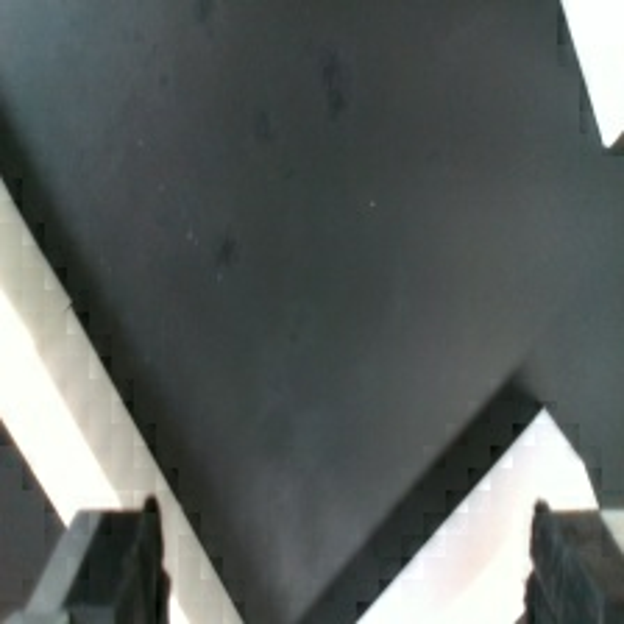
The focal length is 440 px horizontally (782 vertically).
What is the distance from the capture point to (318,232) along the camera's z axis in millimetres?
190

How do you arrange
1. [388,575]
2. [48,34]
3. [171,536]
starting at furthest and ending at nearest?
[388,575], [171,536], [48,34]

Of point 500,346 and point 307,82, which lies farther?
point 500,346

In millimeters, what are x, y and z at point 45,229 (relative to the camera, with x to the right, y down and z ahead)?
(-113, -18, 184)

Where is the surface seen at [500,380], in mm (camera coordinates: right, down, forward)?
(85, 19, 205)

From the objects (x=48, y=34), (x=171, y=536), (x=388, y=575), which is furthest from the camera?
(x=388, y=575)

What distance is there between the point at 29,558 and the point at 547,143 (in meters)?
0.258

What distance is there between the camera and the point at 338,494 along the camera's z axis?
211 millimetres

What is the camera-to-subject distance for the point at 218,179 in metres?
0.184

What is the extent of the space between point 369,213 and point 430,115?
34 millimetres

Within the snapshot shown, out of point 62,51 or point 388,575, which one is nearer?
point 62,51

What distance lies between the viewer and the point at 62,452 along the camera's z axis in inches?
6.57

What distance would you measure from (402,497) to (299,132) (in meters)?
0.109

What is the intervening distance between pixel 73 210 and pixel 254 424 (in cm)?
9.2

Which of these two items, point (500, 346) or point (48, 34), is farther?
point (500, 346)

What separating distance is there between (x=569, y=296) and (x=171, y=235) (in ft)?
0.581

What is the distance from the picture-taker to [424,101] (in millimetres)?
182

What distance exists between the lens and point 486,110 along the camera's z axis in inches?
7.25

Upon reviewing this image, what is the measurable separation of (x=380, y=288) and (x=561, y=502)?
0.285 ft

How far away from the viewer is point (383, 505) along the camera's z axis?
21.3cm

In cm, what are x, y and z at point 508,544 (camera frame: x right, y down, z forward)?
(8.2, 5.7, 18.8)

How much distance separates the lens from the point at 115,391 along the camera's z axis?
19.7 cm

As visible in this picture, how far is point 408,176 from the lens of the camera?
0.187 meters
